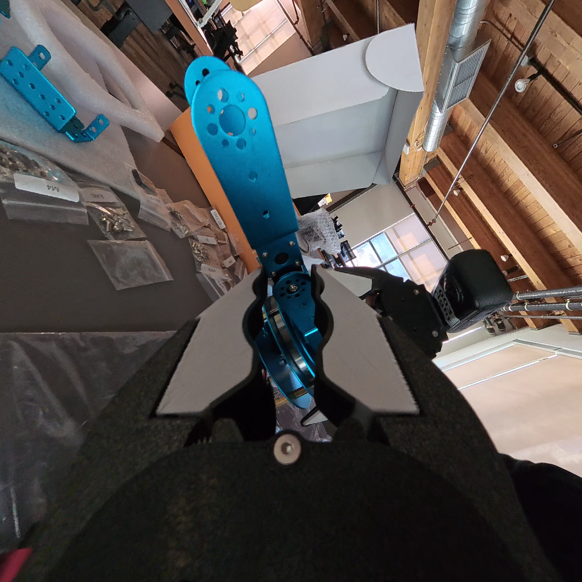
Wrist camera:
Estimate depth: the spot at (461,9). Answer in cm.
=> 221.3 centimetres
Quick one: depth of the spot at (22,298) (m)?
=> 0.125 metres
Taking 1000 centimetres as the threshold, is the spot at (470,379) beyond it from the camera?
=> Nope
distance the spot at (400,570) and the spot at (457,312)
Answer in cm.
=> 19.9 centimetres
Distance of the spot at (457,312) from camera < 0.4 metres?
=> Yep
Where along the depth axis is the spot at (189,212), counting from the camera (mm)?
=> 309 millimetres
